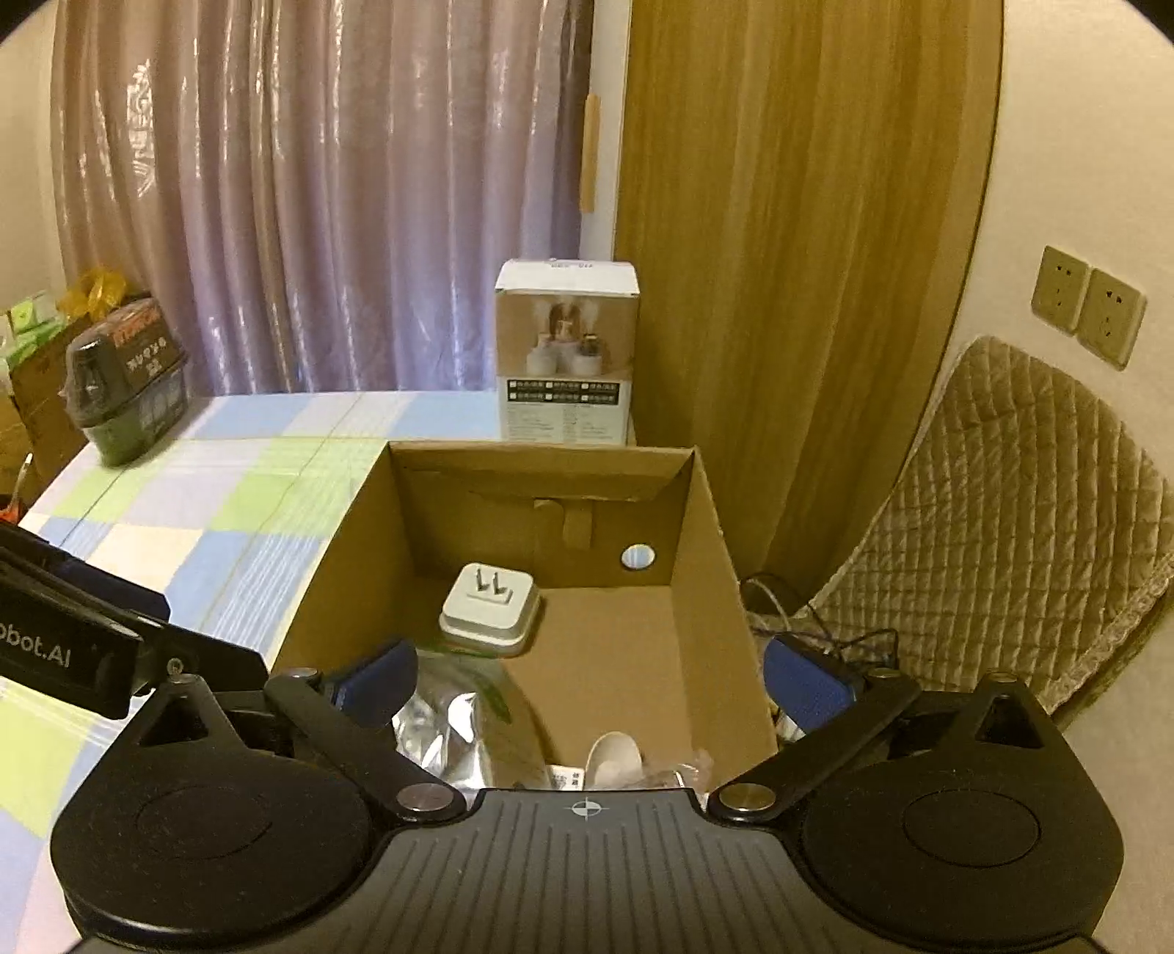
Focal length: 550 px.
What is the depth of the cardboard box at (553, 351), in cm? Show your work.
Physical size ≈ 13.0 cm
Edge pixels: (497, 350), (633, 354)
Size in pixels = √((633 - 497)² + (354 - 350)²) = 136 px
Distance from the camera = focal length · physical size / size in pixels = 550 · 13.0 / 136 = 52.6 cm
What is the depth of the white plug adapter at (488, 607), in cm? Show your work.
Physical size ≈ 6.5 cm
Edge pixels: (448, 595), (535, 621)
Size in pixels = √((535 - 448)² + (621 - 595)²) = 91 px
Distance from the camera = focal length · physical size / size in pixels = 550 · 6.5 / 91 = 39.3 cm
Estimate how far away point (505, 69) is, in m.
1.045
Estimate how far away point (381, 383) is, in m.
1.605
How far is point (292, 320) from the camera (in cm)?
139.8
